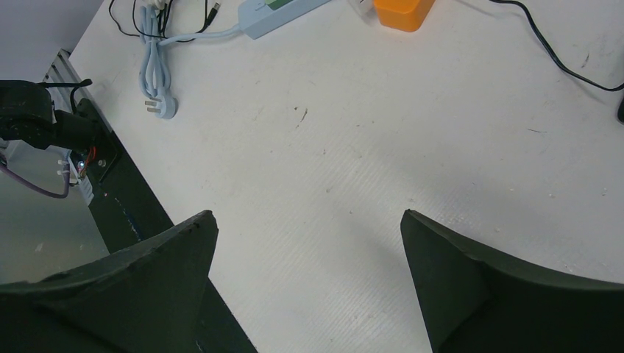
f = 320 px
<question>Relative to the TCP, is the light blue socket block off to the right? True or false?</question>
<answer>False.</answer>
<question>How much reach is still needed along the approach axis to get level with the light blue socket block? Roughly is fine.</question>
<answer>It's 33 cm.</answer>
